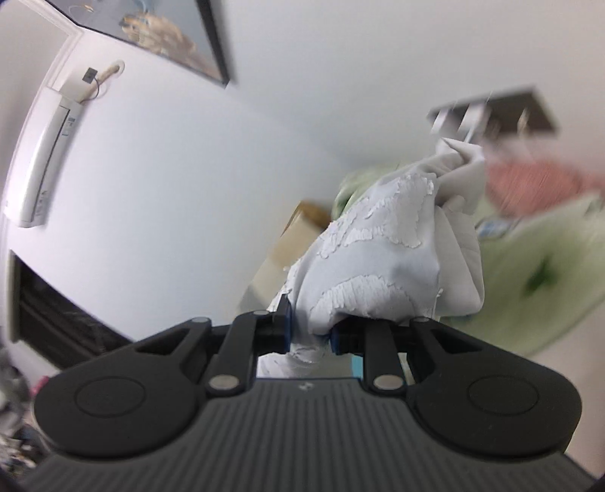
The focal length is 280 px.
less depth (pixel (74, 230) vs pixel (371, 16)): Pixel (371, 16).
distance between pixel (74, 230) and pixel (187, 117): 98 cm.
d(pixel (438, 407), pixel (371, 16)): 44 cm.
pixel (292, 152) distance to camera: 140 cm.
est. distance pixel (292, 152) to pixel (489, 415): 144 cm.
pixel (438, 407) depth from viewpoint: 5 cm.
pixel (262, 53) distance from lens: 61 cm.
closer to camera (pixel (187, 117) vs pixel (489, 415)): Pixel (489, 415).
